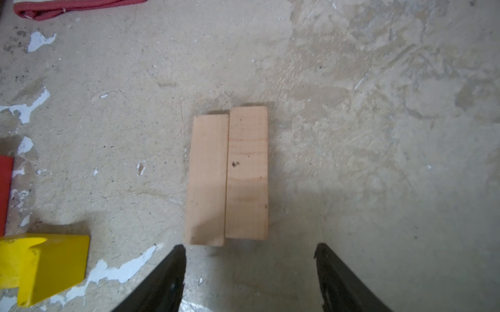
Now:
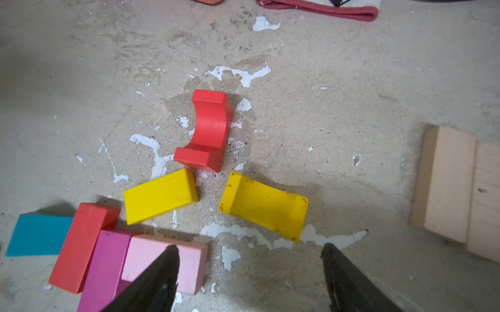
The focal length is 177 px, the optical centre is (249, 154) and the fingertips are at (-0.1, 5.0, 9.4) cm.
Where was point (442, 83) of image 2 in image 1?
[217, 49]
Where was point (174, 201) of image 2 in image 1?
out of view
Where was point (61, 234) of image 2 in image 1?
out of view
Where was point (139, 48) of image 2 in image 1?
out of view
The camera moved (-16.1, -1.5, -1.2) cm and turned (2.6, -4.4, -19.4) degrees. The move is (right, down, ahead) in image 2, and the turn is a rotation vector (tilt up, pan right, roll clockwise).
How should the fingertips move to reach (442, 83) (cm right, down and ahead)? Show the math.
In image 1: (217, 49)
Lens distortion: small
Without the rotation = (217, 49) rotated by (-2.6, 4.4, 19.4) degrees = (265, 58)
Shift in x = 265 − 442 = -177 px
Pixels from centre = 265 − 249 = 16 px
Depth = (focal length × move right − pixels from centre × move ahead) ÷ shift = (177 × (-16.1) − 16 × (-1.2)) ÷ (-177) = (-2849.7 − (-19.2)) ÷ (-177) = -2830.5 ÷ (-177) = 16.0 cm
Right of the camera ≈ 17.5 cm
Down from the camera ≈ -6.2 cm
From the fingertips = (right, down, depth) − fingertips = (17.5, -6.2, 16.0) − (-0.1, 5.0, 9.4) = (17.6, -11.2, 6.6) cm
Between the fingers? no
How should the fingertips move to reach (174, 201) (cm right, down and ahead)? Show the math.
In image 1: out of view, so can't triangulate
Estimated depth ≈ 14.7 cm
Right of the camera ≈ -6.3 cm
Down from the camera ≈ 3.6 cm
From the fingertips = (right, down, depth) − fingertips = (-6.3, 3.6, 14.7) − (-0.1, 5.0, 9.4) = (-6.2, -1.4, 5.3) cm
Between the fingers? no
